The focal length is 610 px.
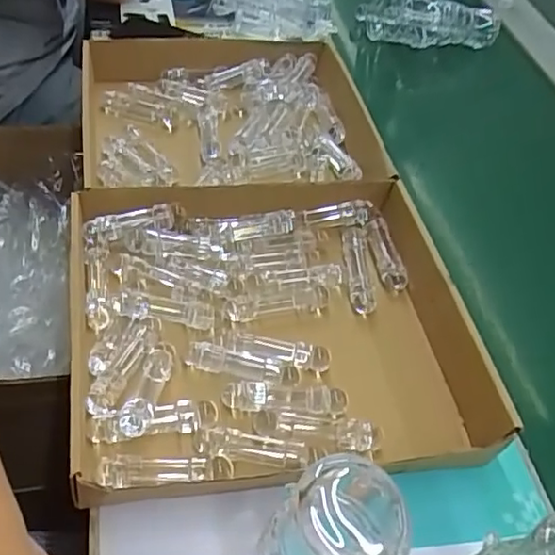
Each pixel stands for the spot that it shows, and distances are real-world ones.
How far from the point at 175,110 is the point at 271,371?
13.76 inches

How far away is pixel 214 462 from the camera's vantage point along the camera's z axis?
440mm

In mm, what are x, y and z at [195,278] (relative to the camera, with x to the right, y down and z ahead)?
(-74, 1, 544)

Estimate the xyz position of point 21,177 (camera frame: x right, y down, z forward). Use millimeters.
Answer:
(-371, -144, 851)

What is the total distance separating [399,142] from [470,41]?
19.3 centimetres

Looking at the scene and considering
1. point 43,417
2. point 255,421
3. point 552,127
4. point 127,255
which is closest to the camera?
point 255,421

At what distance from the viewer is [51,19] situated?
947mm

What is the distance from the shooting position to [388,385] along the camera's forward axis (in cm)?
58.1

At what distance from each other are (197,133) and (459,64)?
47.7 centimetres

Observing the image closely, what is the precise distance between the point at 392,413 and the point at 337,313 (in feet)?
0.357

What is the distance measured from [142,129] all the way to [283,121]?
0.164 m

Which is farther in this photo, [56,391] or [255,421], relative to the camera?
[56,391]

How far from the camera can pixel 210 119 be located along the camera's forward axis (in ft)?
2.299

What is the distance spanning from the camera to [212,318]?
1.696ft

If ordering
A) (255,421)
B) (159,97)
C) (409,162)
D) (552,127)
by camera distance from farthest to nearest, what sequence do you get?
(409,162) > (552,127) > (159,97) > (255,421)

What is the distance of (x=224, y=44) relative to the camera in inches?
29.79

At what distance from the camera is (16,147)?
0.839m

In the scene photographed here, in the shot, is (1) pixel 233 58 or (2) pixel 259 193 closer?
(2) pixel 259 193

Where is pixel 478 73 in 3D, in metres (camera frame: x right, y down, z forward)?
(0.302, -0.311, 0.975)

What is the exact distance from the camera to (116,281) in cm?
55.1

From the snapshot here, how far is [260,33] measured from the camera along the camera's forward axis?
2.646 ft

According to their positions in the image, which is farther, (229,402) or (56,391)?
(56,391)

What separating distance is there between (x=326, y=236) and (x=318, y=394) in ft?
0.578
